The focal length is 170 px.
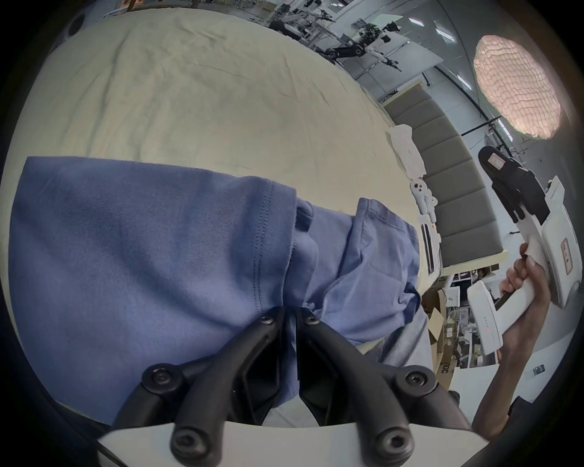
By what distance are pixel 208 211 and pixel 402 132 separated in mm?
746

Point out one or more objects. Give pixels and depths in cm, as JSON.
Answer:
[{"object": "blue short-sleeved shirt", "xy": [143, 252], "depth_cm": 6.8}]

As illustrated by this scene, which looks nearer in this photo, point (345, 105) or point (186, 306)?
point (186, 306)

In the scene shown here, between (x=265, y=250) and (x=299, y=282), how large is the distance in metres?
0.031

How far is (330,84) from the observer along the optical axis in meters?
0.373

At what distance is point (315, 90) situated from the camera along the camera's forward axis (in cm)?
28.7

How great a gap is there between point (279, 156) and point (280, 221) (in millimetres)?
100

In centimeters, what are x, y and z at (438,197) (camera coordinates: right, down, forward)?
(75.9, -18.7, 67.0)

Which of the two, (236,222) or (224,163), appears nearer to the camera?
(236,222)

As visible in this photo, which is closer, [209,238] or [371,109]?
[209,238]

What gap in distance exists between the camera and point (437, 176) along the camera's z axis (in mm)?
669

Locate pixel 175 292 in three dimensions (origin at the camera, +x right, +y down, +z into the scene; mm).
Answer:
(-62, 31, 74)

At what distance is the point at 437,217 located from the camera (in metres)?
0.679

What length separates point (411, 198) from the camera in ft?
1.557

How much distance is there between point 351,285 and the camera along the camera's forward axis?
13.7 centimetres

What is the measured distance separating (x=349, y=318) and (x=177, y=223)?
15.0cm

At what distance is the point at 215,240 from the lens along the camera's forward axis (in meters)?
0.089

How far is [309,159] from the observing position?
193 millimetres
